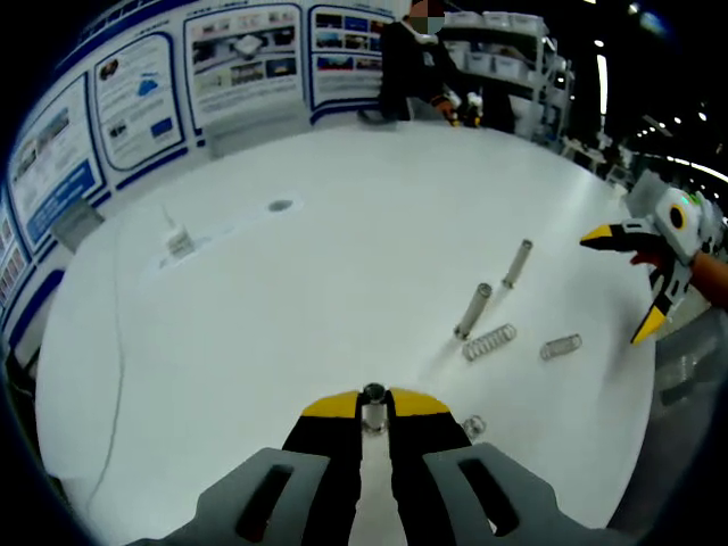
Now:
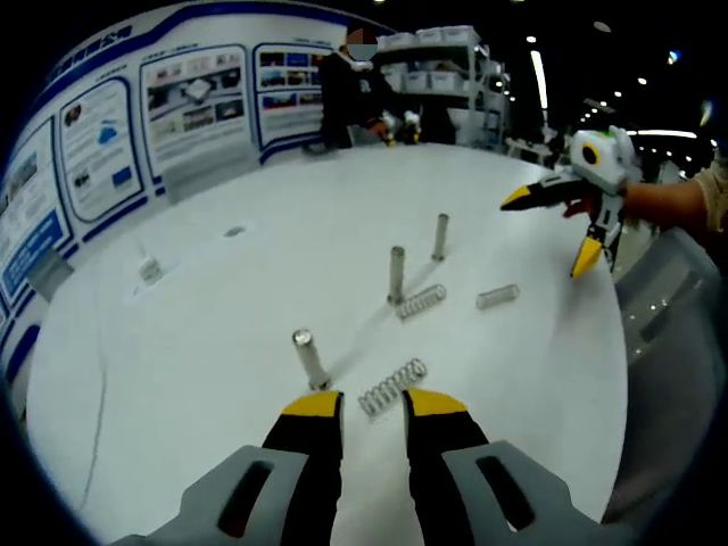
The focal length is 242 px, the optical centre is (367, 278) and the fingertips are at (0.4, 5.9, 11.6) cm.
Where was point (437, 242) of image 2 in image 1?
[512, 268]
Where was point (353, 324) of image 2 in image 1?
[415, 358]
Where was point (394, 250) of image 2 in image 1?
[480, 287]
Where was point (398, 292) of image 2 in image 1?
[469, 328]
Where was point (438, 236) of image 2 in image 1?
[516, 262]
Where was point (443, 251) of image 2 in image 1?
[515, 278]
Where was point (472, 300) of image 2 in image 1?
[537, 347]
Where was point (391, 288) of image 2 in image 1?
[464, 322]
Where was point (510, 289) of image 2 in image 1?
[573, 339]
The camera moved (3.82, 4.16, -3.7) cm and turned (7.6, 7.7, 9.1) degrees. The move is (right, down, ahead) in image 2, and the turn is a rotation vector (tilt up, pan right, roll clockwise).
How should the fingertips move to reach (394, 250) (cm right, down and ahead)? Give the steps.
In image 1: (480, 287)
Lens distortion: small
Without the rotation = (480, 287) rotated by (-7.6, -7.7, -9.1) degrees = (446, 303)
Parallax in y = 303 − 250 = 53 px
Pixels from centre = 303 − 278 = 25 px
Depth = (focal length × move down − pixels from centre × move ahead) / parallax = (242 × 4.16 − 25 × (-3.7)) / 53 = (1006.72 − (-92.5)) / 53 = 1099.22 / 53 = 20.7 cm
Right of the camera = (x − centre x) × depth / focal length = (394 − 367) × 20.7 / 242 = 2.3 cm
Down from the camera = (y − centre y) × depth / focal length = (250 − 278) × 20.7 / 242 = -2.4 cm
From the fingertips = (right, down, depth) − fingertips = (2.3, -2.4, 20.7) − (0.4, 5.9, 11.6) = (1.9, -8.3, 9.1) cm
Is that point where the fingertips would close? no
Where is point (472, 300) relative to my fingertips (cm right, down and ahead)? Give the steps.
In image 1: (537, 347)
Lens distortion: too large to triangulate
Depth ≈ 22.8 cm
Right of the camera ≈ 10.6 cm
Down from the camera ≈ 2.2 cm
From the fingertips = (right, down, depth) − fingertips = (10.6, 2.2, 22.8) − (0.4, 5.9, 11.6) = (10.2, -3.7, 11.2) cm
Is that point where the fingertips would close? no
